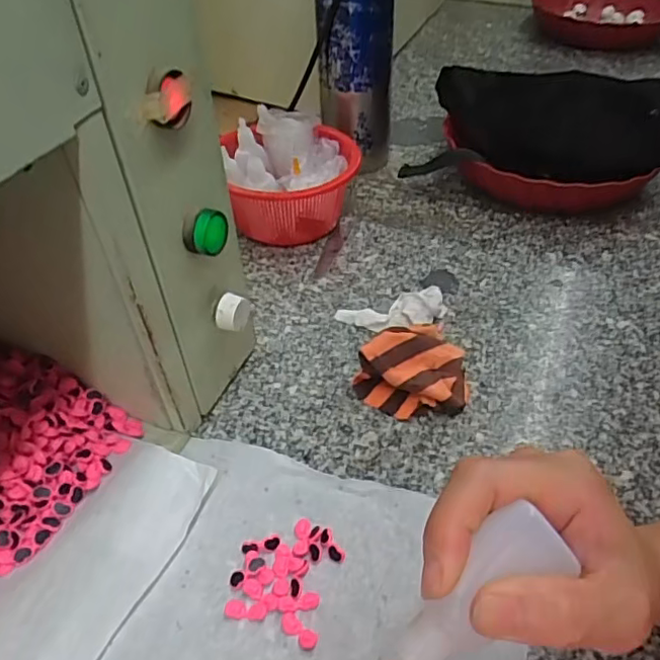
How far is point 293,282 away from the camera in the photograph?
57.2 cm

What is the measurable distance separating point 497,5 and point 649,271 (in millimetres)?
855

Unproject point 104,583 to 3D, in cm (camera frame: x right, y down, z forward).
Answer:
(-13.0, 14.7, 34.4)

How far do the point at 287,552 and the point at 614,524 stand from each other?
218mm

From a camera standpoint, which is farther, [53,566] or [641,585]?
[53,566]

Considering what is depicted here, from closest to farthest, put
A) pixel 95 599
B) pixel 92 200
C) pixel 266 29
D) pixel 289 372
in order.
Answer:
pixel 92 200, pixel 95 599, pixel 289 372, pixel 266 29

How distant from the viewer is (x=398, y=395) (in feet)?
1.466

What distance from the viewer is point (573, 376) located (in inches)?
18.53

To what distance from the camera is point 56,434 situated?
1.305ft

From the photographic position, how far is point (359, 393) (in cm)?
46.1

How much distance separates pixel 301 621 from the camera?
333 mm

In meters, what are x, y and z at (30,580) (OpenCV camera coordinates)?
(-0.169, 0.143, 0.340)

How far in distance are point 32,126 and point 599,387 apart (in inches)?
16.25

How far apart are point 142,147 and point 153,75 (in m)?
0.034

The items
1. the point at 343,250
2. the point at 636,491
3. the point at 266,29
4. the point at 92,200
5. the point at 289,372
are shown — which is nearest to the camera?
the point at 92,200

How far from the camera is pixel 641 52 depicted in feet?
3.272

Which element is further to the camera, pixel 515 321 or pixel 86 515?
pixel 515 321

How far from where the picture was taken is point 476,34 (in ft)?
3.476

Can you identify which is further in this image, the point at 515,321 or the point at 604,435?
the point at 515,321

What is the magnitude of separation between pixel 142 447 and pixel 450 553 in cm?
27.9

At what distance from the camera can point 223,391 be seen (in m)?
0.466

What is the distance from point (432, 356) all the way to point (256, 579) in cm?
20.3

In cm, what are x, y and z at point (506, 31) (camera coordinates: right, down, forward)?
(31.5, -52.5, 107.8)
